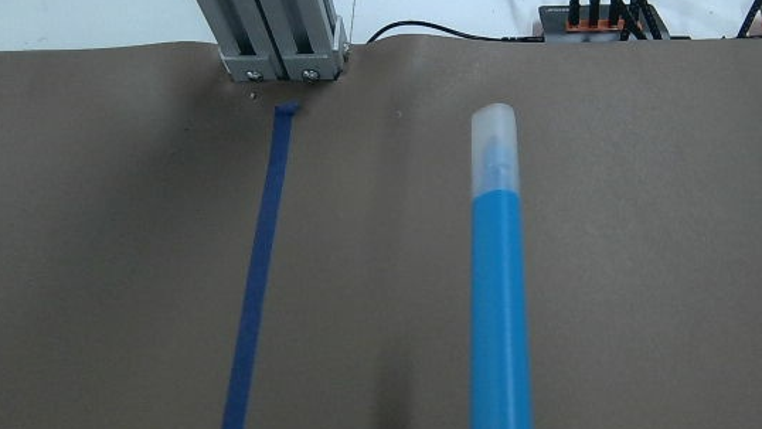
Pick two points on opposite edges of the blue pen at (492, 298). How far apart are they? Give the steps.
Physical size ≈ 1.4 cm
Edge pixels: (472, 298), (524, 298)
Size in pixels = 524 − 472 = 52 px
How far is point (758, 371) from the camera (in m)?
0.30
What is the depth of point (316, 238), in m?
0.34
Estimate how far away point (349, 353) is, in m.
0.31
